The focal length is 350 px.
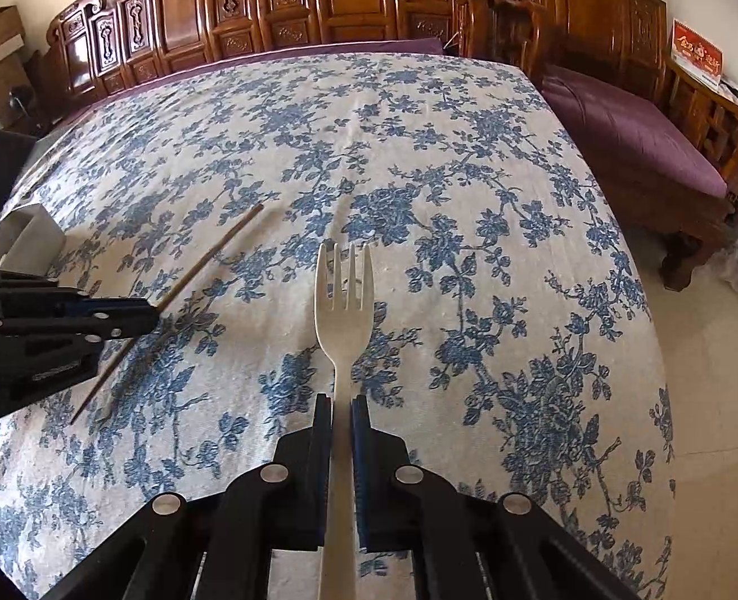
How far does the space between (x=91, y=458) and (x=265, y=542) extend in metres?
0.173

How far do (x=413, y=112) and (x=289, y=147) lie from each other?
0.467ft

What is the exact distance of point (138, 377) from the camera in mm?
174

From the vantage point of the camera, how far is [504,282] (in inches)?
8.00

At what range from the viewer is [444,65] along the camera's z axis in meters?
0.454

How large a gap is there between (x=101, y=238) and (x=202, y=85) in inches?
16.13

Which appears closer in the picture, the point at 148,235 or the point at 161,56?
the point at 148,235

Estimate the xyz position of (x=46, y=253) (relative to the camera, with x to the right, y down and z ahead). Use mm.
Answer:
(-324, -56, 235)

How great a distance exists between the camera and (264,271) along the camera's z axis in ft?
0.707

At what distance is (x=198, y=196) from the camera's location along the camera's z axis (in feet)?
0.893

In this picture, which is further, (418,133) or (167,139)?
(167,139)

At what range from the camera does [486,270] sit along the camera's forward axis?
0.209 metres

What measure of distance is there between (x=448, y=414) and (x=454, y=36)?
1072mm

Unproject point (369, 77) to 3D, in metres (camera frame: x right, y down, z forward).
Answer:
(0.007, -0.313, 0.416)

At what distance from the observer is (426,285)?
20.4 cm

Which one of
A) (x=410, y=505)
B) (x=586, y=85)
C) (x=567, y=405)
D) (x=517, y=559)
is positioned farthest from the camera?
(x=586, y=85)

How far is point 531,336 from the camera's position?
0.181m

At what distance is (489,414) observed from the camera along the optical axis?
158 mm

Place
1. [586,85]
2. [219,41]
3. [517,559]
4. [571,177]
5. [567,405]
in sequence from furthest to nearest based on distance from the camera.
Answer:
[219,41], [586,85], [571,177], [567,405], [517,559]

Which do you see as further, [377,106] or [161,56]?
[161,56]

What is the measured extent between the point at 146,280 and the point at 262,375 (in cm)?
13.0

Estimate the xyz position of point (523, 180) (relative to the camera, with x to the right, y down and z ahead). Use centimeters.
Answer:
(13.4, -10.3, 26.5)

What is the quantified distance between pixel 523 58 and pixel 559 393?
30.80 inches
